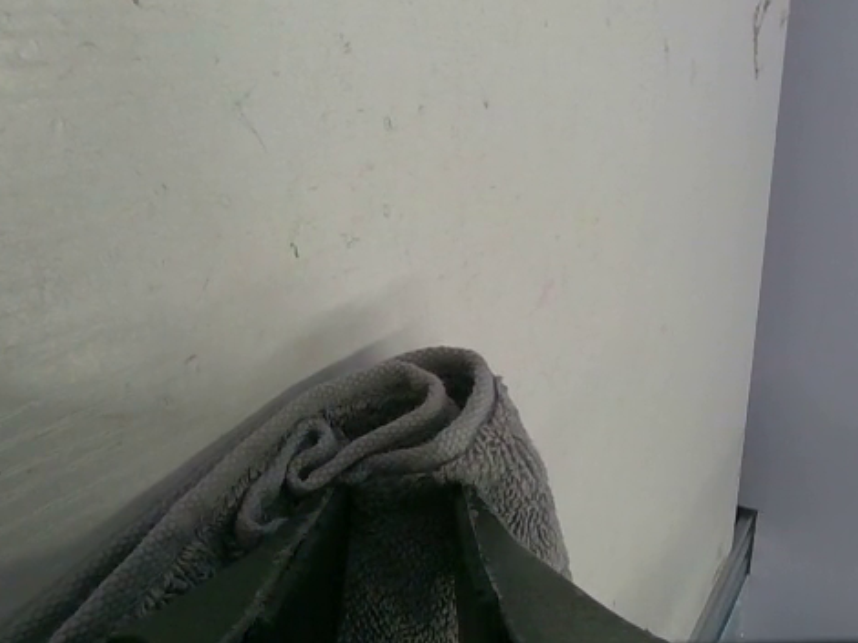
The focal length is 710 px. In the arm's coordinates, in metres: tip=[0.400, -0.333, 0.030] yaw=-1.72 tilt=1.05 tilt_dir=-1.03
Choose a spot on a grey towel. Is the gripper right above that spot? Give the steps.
Grey towel: at (418, 424)
Where the gripper would land: (397, 492)
Gap right in the picture ≈ 0.003 m
Gap up in the picture ≈ 0.015 m
Picture right, in the arm's axes = (cos(yaw), sin(yaw)) = (cos(-1.72), sin(-1.72)) = (-0.149, -0.989)
Picture up, in the arm's axes = (-sin(yaw), cos(yaw)) = (0.989, -0.149)
Move = gap right · picture right + gap up · picture up = 0.003 · (-0.149, -0.989) + 0.015 · (0.989, -0.149) = (0.014, -0.005) m
Goal = tip + move = (0.400, -0.333) + (0.014, -0.005) = (0.414, -0.338) m
Length of the move = √(0.014² + (-0.005)²) = 0.015 m
Lined up (within 0.02 m)? 0.015 < 0.02, so yes
